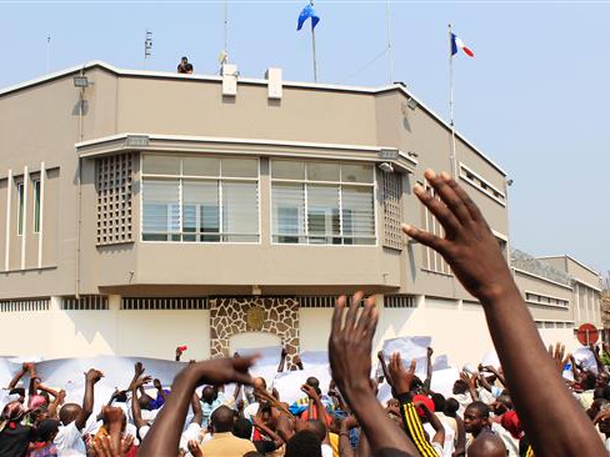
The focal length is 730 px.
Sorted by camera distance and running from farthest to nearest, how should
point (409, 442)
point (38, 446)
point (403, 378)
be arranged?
point (38, 446) → point (403, 378) → point (409, 442)

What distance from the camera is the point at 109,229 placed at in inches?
735

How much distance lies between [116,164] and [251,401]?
1077cm

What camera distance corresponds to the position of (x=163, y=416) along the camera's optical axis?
247 centimetres

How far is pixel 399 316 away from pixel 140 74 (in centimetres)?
991

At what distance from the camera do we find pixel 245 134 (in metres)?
19.4

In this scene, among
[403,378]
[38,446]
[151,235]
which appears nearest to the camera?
[403,378]

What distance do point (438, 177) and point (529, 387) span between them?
0.53 metres

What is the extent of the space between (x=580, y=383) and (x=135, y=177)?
12.2m

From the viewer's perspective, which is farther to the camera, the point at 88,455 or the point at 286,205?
the point at 286,205

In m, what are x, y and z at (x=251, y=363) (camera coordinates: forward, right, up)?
(2.53, -0.18, -0.47)

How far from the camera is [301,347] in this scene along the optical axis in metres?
19.9

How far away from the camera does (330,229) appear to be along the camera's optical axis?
19799 mm

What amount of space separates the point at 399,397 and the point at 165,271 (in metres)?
15.3

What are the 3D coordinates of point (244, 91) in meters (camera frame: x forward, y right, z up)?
(19.61, -1.64, 3.70)

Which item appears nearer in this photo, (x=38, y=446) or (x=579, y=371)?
(x=38, y=446)

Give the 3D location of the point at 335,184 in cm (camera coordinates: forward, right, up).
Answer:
(1993, 83, 121)

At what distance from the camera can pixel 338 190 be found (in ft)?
65.5

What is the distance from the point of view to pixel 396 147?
2072cm

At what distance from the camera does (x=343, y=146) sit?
19.6 metres

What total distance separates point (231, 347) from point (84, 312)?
398cm

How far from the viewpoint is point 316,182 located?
19755 millimetres
